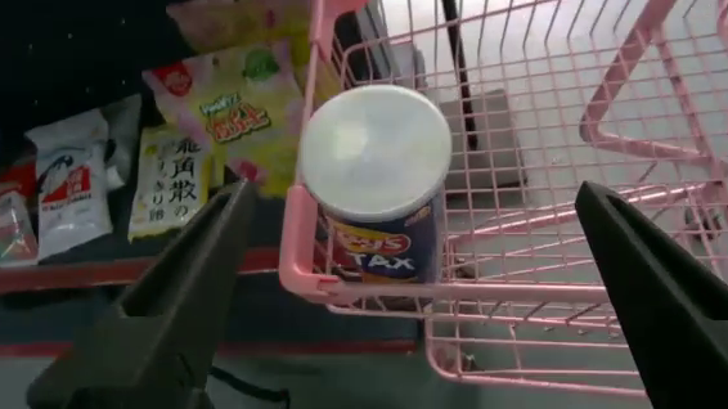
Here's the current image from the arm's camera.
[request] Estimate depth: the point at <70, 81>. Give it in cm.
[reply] Approximately 70.7 cm.
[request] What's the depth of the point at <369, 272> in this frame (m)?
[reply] Its depth is about 0.255 m.
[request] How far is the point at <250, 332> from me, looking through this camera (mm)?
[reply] 942 mm from the camera.
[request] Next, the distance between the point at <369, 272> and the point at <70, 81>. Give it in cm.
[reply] Just about 70.4 cm.
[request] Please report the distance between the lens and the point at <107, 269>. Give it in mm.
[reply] It's roughly 628 mm from the lens.
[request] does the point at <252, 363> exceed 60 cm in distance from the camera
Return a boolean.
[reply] true
